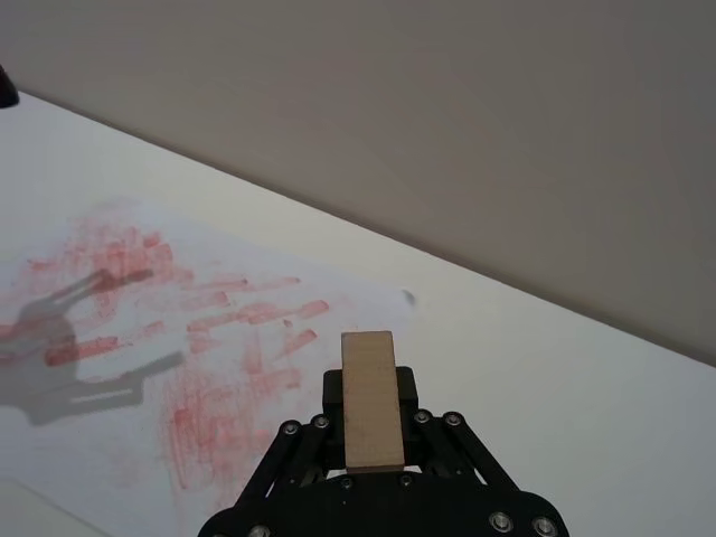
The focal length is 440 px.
**The spot at (x=563, y=323) is how far from the camera? Tell me briefly.**
About 28.9 cm.

**The spot at (x=565, y=121) is how far from the camera? Tell me briefly.**
About 24.3 cm.

**The spot at (x=624, y=507) is how far from the camera? Tell me briefly.**
About 22.0 cm.

**The spot at (x=663, y=425) is how far from the camera? Tell me briefly.**
About 24.4 cm.

